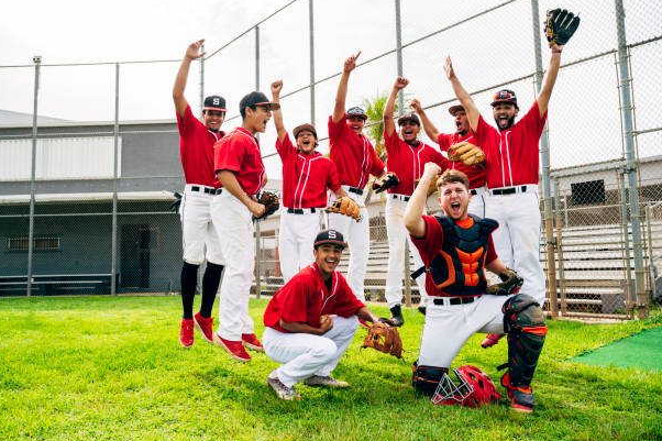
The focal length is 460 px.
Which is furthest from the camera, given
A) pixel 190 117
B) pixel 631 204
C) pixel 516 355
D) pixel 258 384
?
pixel 631 204

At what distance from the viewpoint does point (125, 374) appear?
3871 millimetres

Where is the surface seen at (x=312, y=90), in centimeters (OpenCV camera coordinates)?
(-43, -307, 1094)

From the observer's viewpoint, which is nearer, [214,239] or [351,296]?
[351,296]

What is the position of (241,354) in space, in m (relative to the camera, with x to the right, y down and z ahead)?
(-0.82, 1.23, 4.25)

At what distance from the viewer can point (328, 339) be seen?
3.50 meters

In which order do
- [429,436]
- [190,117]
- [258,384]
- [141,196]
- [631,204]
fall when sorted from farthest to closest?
[141,196], [631,204], [190,117], [258,384], [429,436]

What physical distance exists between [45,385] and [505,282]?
3.67 m

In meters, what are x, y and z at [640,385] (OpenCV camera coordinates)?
(2.33, 1.24, 3.48)

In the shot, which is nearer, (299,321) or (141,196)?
(299,321)

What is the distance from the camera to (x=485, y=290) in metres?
3.52

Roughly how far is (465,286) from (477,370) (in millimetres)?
612

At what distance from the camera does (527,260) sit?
431 centimetres

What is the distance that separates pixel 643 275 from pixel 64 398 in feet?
22.6

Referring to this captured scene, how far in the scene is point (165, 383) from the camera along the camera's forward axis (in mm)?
3586

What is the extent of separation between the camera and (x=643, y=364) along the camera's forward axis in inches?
164

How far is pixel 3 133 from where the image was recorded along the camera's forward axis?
56.8 feet

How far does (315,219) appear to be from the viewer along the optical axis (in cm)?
502

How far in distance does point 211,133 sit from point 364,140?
1.83 m

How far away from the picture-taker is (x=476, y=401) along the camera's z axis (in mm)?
3168

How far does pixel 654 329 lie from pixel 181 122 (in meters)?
6.11

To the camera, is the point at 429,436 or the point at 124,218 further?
the point at 124,218

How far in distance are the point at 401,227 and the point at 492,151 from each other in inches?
57.4
